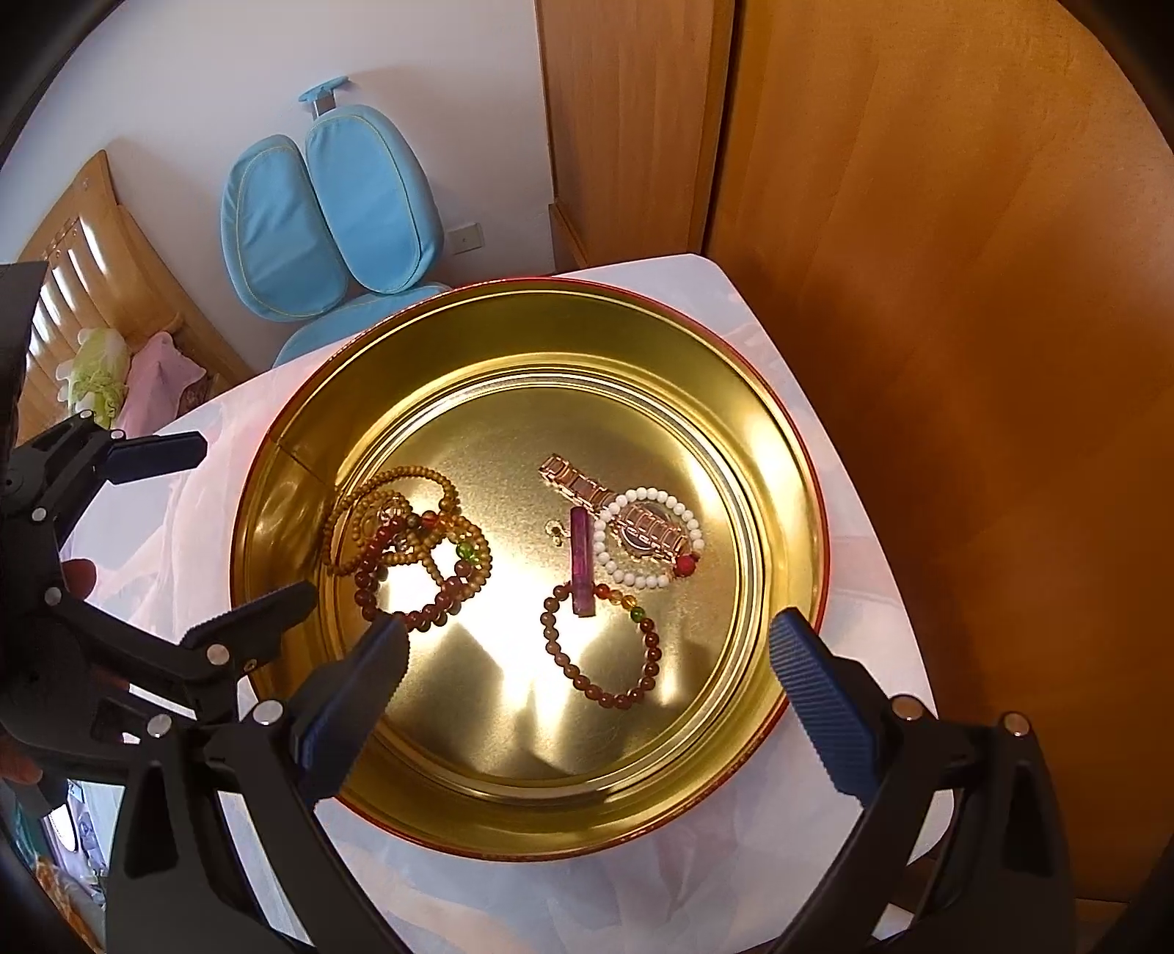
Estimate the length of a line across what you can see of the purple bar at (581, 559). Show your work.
Physical size ≈ 6.2 cm
Edge pixels: (579, 506), (584, 617)
Size in pixels = √((584 - 579)² + (617 - 506)²) = 111 px
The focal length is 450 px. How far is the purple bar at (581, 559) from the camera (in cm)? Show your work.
Depth = focal length × physical size / size in pixels = 450 × 6.2 / 111 = 25.1 cm
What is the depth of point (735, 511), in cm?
24.6
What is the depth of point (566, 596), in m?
0.24
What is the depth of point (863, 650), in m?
0.22
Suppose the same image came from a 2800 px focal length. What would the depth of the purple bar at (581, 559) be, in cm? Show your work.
Depth = focal length × physical size / size in pixels = 2800 × 6.2 / 111 = 156.4 cm
